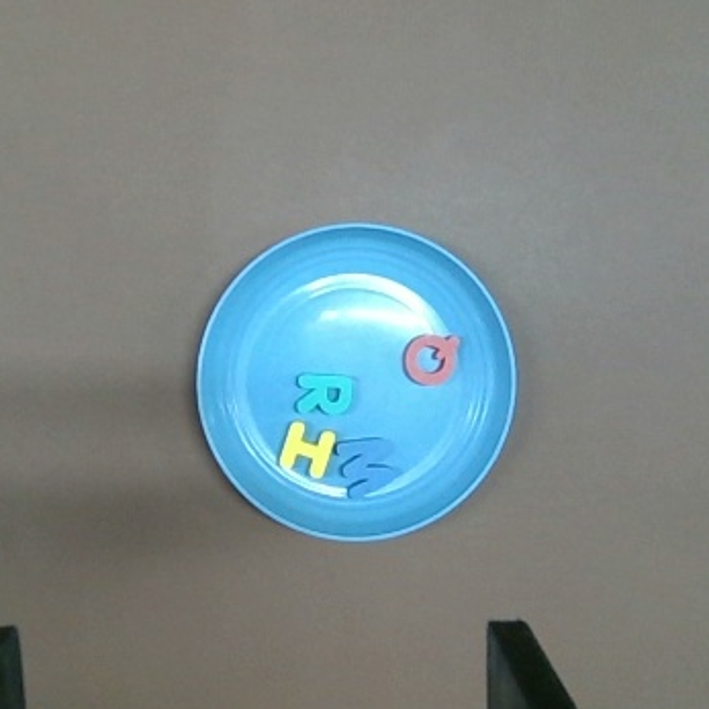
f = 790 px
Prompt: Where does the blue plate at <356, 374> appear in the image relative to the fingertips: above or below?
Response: above

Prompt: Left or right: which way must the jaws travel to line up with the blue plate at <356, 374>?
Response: right

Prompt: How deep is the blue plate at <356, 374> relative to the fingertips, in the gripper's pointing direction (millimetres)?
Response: around 345 millimetres

